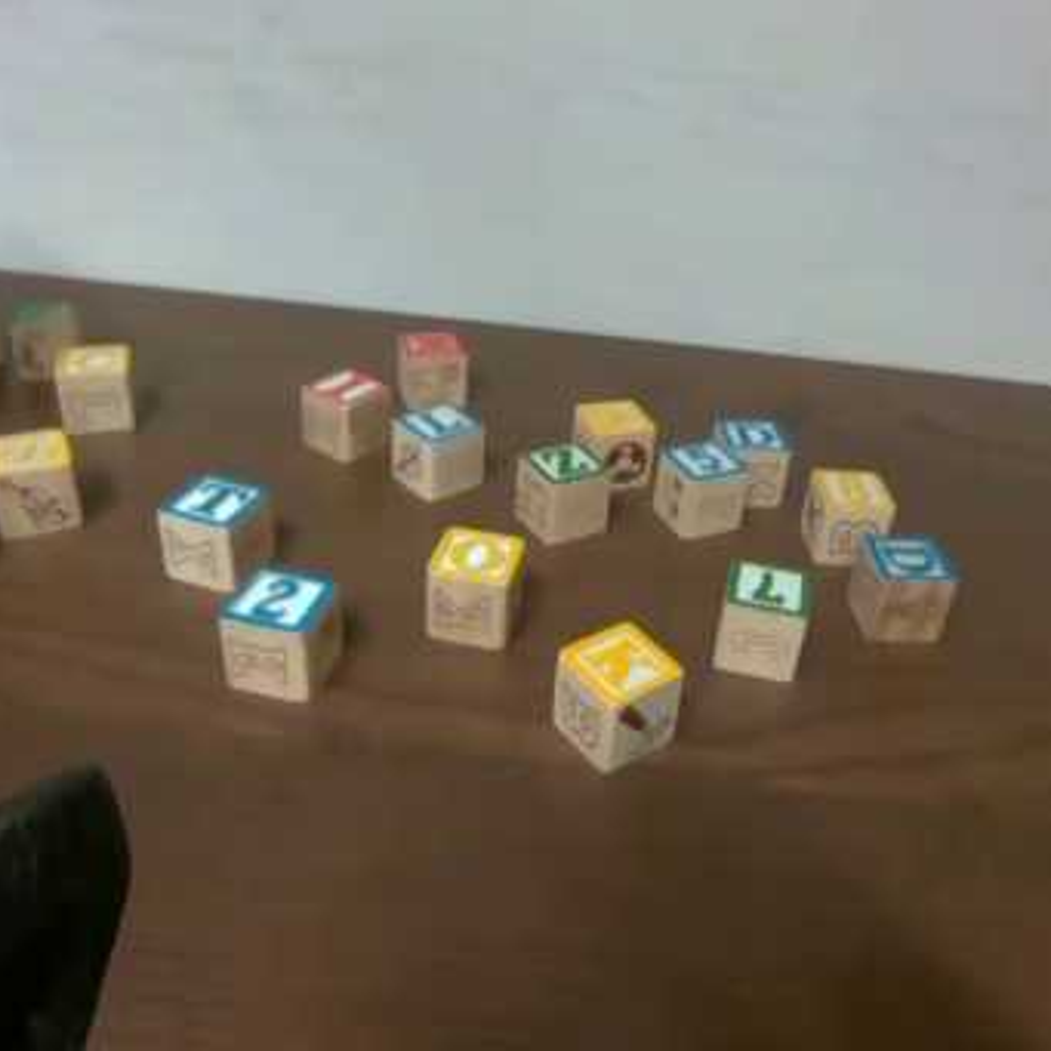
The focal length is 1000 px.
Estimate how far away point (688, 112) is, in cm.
55.2
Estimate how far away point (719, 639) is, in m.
0.360
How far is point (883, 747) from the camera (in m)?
0.340
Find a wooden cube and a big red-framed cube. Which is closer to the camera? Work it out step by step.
Wooden cube: pixel (617, 679), depth ≈ 30.9 cm
Big red-framed cube: pixel (343, 402), depth ≈ 44.7 cm
Compare the depths: 30.9 < 44.7
Closer: wooden cube
